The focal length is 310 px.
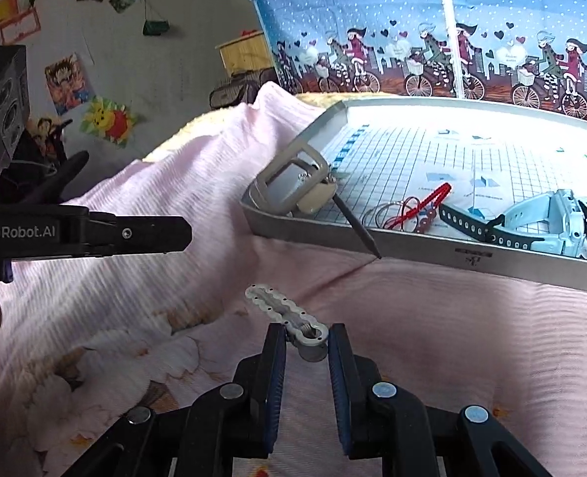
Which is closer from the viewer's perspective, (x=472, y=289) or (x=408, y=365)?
(x=408, y=365)

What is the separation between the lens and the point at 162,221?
14.3 cm

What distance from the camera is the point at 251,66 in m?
1.404

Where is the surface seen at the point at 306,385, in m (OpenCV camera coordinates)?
(0.005, 0.065, 0.124)

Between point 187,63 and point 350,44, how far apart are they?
1.597 meters

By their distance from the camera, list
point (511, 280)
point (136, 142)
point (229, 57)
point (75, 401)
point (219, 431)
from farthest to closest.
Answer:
point (136, 142), point (229, 57), point (511, 280), point (75, 401), point (219, 431)

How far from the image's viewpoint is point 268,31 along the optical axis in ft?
3.465

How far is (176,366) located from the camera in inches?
5.36

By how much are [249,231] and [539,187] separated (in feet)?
0.869

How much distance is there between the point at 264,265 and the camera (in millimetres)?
226

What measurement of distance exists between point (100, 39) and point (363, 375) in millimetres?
2321

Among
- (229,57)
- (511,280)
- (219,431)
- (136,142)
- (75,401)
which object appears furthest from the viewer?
(136,142)

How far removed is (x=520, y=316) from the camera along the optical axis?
0.133m

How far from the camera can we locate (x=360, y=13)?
0.798m

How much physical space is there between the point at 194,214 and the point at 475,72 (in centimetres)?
91.8

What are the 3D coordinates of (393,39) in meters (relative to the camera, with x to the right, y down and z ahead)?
(0.319, -0.658, 0.804)

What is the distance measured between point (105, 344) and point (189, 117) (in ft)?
7.504

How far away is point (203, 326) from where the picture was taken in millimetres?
188

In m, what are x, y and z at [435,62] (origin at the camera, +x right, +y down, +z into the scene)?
(0.442, -0.569, 0.771)

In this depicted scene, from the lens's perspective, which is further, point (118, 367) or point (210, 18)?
point (210, 18)

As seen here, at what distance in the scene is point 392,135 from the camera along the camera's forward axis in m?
0.329

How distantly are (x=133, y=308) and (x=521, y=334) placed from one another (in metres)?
0.251

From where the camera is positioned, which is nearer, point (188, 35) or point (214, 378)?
point (214, 378)
